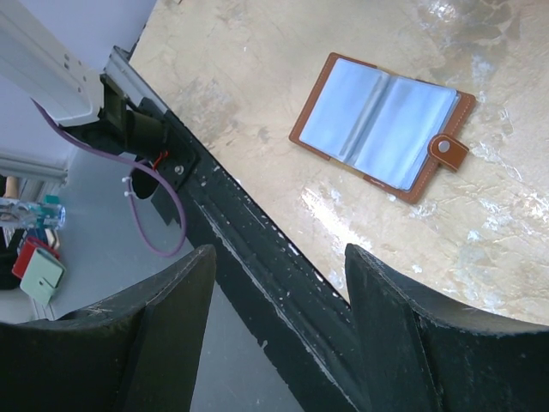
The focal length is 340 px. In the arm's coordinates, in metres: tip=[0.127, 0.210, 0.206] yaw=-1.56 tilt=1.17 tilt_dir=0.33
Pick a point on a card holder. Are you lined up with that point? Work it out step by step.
Card holder: at (383, 124)
Going straight down, the gripper lands at: (408, 263)
Offset right in the image ≈ -0.009 m
Offset up in the image ≈ 0.130 m
Image right, in the arm's axes = (cos(yaw), sin(yaw)) = (cos(-1.56), sin(-1.56)) = (0.011, -1.000)
Image up, in the arm's axes = (-sin(yaw), cos(yaw)) = (1.000, 0.011)
Move = offset right × image right + offset up × image up = -0.009 × (0.011, -1.000) + 0.130 × (1.000, 0.011) = (0.130, 0.010) m
New position = tip + move = (0.127, 0.210) + (0.130, 0.010) = (0.257, 0.220) m
Length of the move = √(0.130² + 0.010²) = 0.130 m
Lined up (within 0.02 m)? 0.130 ≥ 0.02, so no
